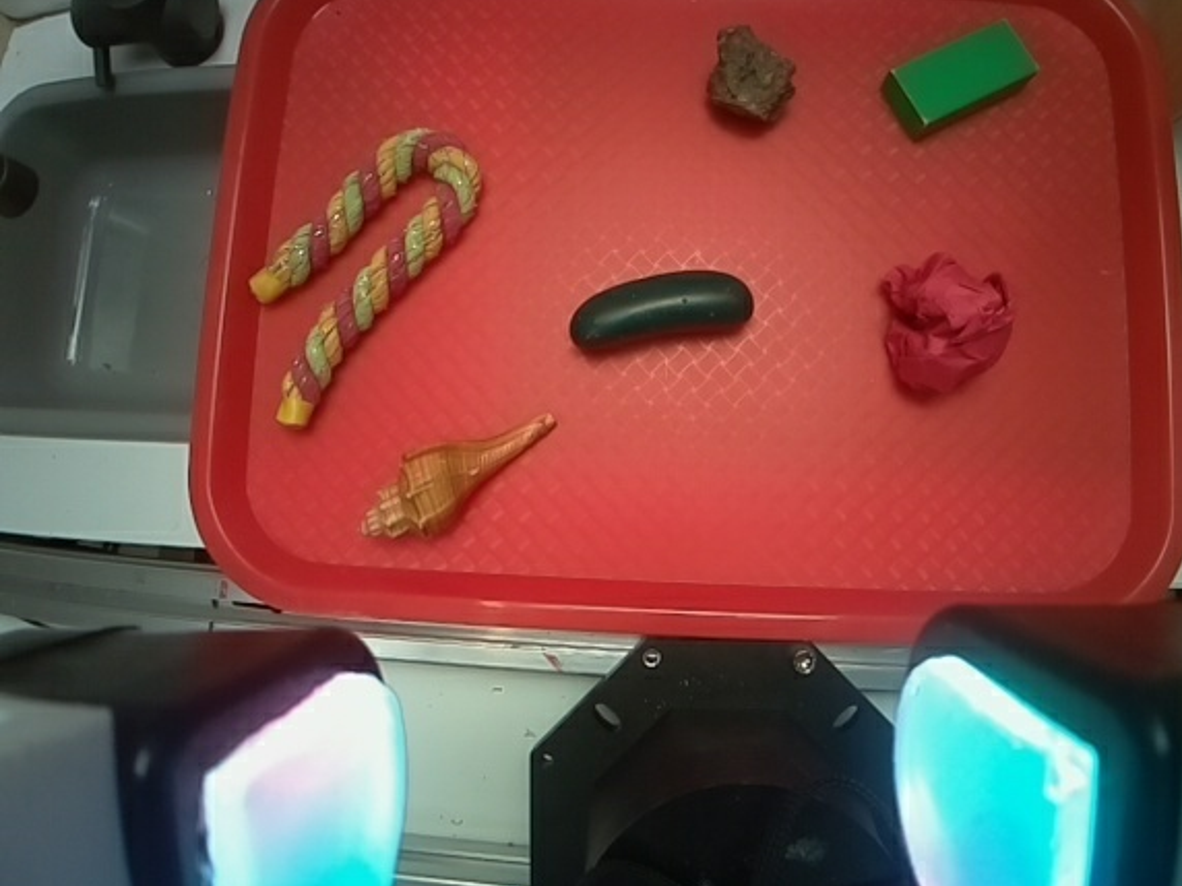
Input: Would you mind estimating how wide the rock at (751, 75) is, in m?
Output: 0.034 m
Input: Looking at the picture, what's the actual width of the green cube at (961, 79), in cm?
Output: 3.2 cm
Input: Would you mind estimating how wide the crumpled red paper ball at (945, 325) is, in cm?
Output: 4.7 cm
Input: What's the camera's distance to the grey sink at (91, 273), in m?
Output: 0.306 m
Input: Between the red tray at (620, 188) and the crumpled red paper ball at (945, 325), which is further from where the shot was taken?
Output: the red tray
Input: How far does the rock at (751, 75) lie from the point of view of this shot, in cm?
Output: 28.1 cm
